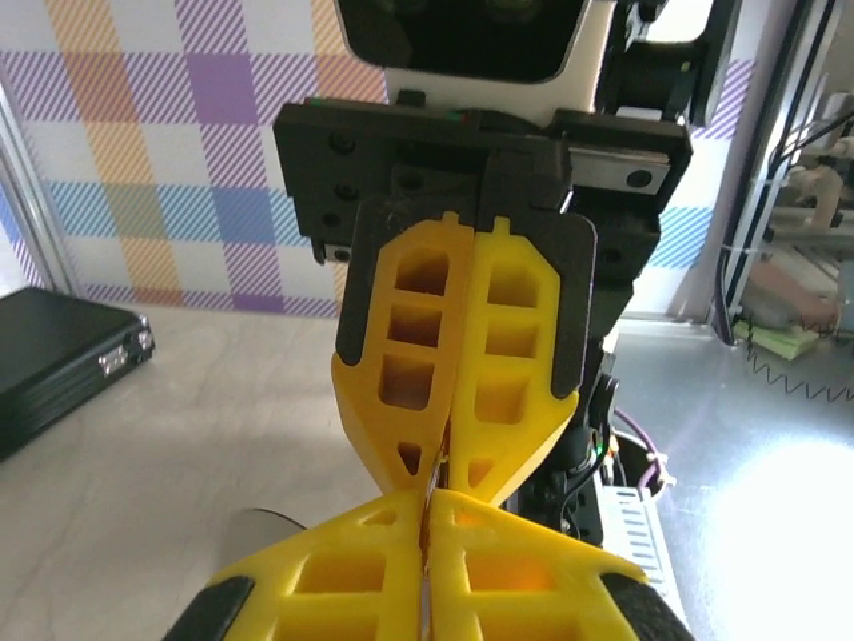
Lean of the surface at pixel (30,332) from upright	88 degrees
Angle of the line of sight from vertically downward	59 degrees
